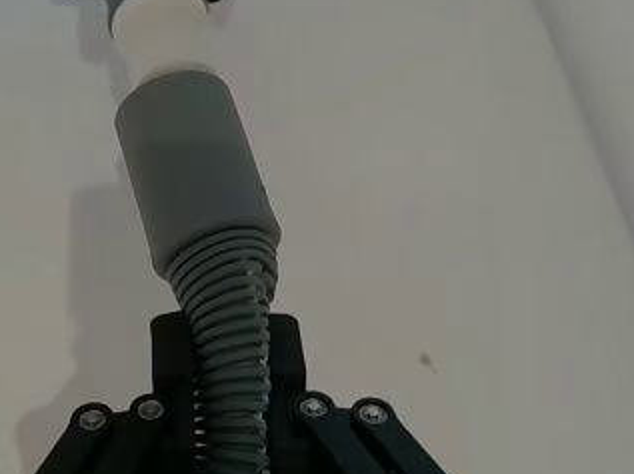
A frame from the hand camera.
Estimate the camera's range to the ribbed hose at 233,335. In cm, please. No need to be exact. 16
What's the straight distance from the ribbed hose at 233,335 over to pixel 621,441 (cm)? No need to be exact. 27
Distance of pixel 565,205 from the lens (cm)? No need to be exact. 41
Does pixel 449,73 or pixel 331,331 sit farther from the camera? pixel 449,73
What's the camera's distance to pixel 227,241 (cm)? No need to be exact. 16
Who's closer to the camera, pixel 621,441 or pixel 123,199? pixel 123,199
Let me know the depth of pixel 241,199. In cm, please. No need to be exact. 17
